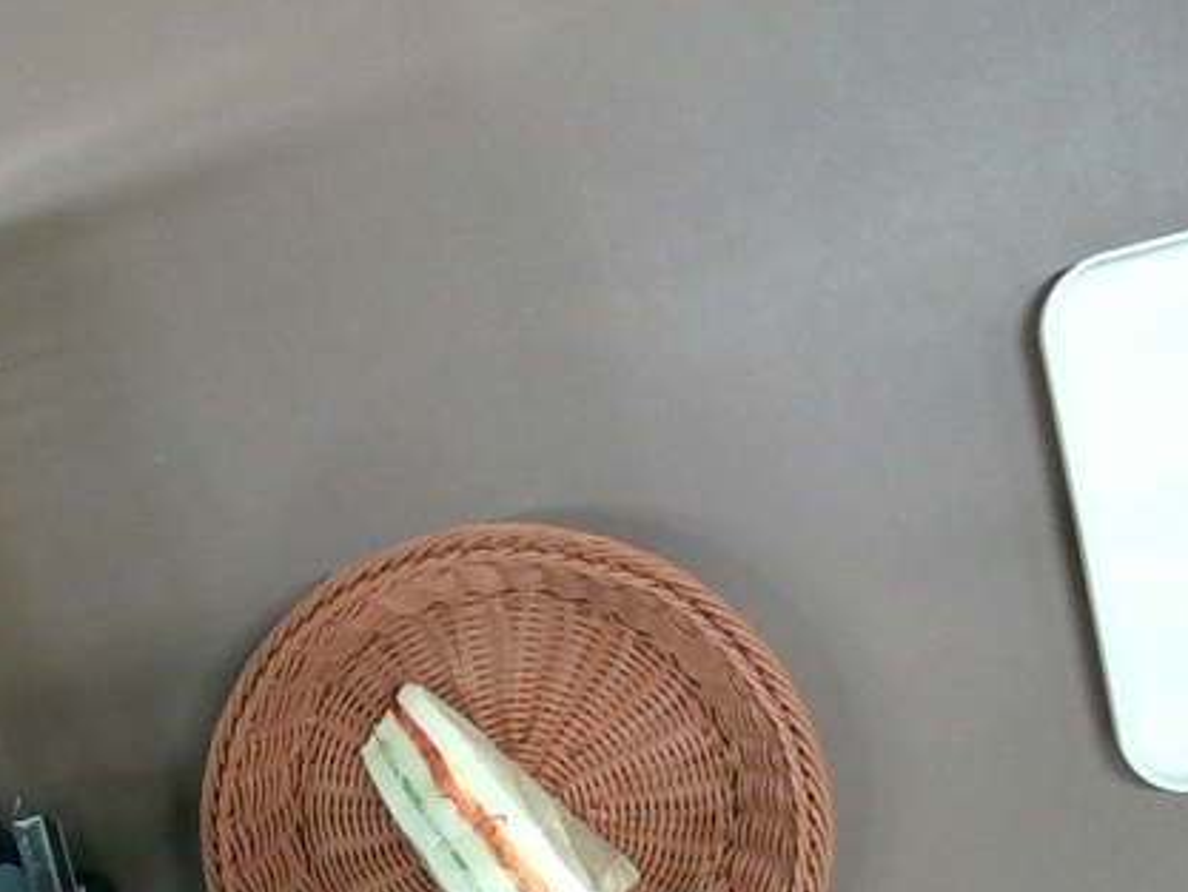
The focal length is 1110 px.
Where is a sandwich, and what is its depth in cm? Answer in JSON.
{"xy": [497, 836], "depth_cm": 47.9}
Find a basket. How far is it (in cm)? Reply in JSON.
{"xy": [702, 679], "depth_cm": 53.8}
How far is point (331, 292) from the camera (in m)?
0.541
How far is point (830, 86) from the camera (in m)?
0.516
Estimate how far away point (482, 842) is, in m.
0.482
